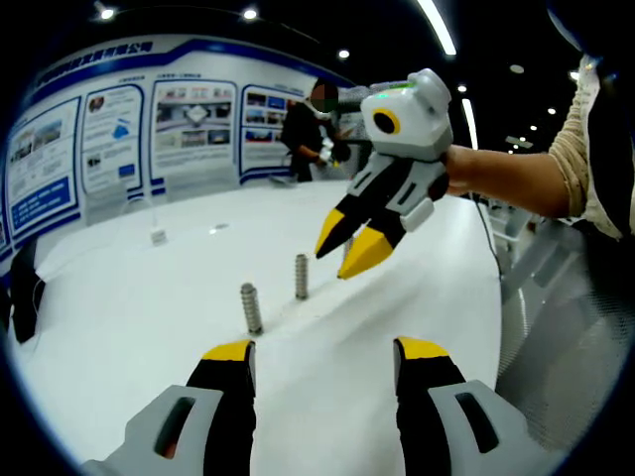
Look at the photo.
**Pick the farther one: the point at 273,343 or the point at 153,271.**
point at 153,271

**Pick the farther one: the point at 325,72 or the point at 302,220.**
point at 325,72

**Pick the farther one: the point at 155,287 or the point at 432,323.**
point at 155,287

**Give me the range from the camera to the point at 195,254. Report lengths in centimeters.**
35.0

**What's the distance between the point at 155,287 and the point at 302,220? Report lengths in centimeters.**
40.1

**Please determine how far apart the point at 195,254 and the point at 273,343 are. Report lengths in centimeters.**
26.2

